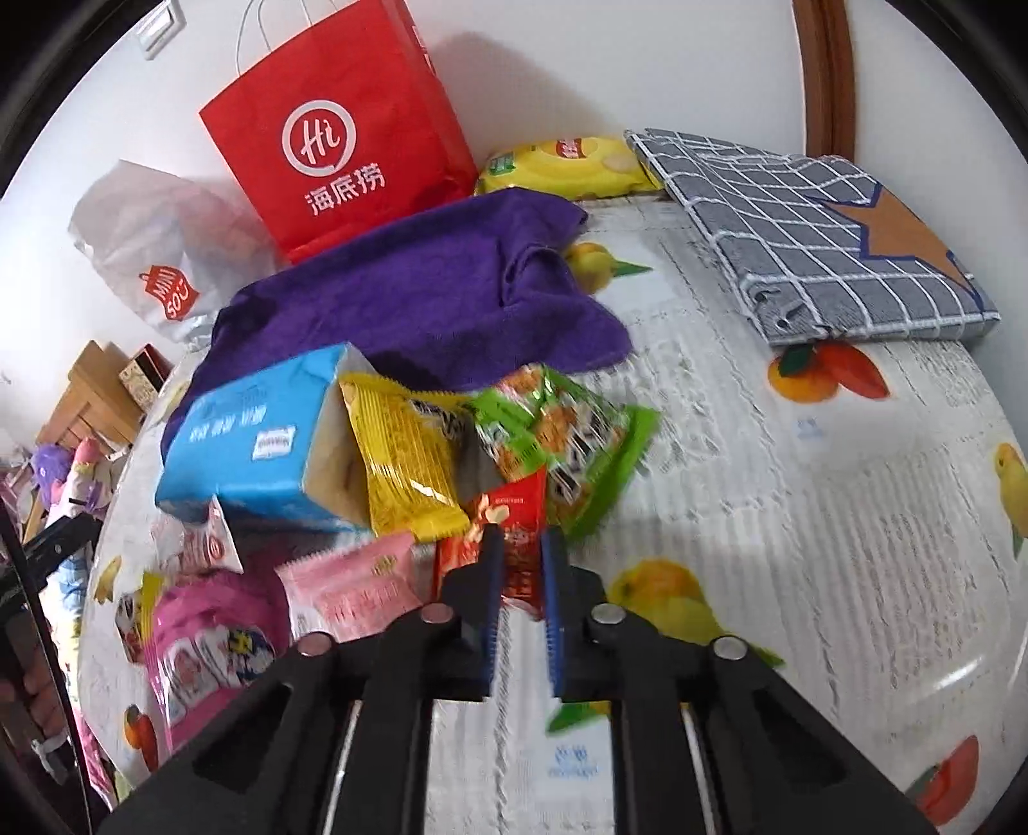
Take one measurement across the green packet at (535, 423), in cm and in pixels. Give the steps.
Physical size: about 6.9 cm
Edges: (485, 390), (625, 484)
Size in the image = sqrt((625 - 485)^2 + (484 - 390)^2) = 169 px
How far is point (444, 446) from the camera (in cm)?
16.1
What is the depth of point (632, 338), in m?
0.21
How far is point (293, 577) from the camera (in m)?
0.15
